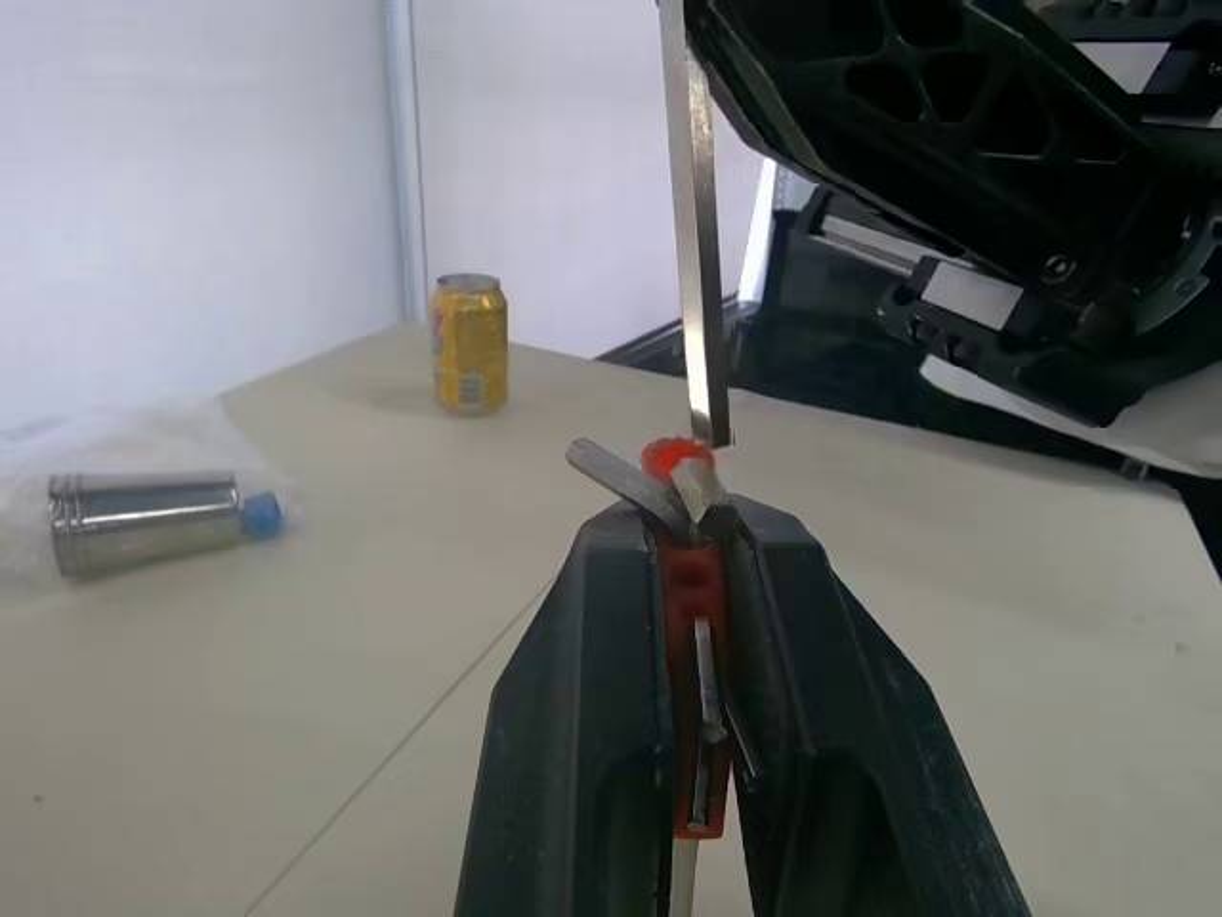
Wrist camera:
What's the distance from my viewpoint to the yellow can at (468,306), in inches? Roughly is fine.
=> 25in
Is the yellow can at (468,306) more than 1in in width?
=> yes
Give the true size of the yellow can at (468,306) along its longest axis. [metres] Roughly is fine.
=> 0.12m
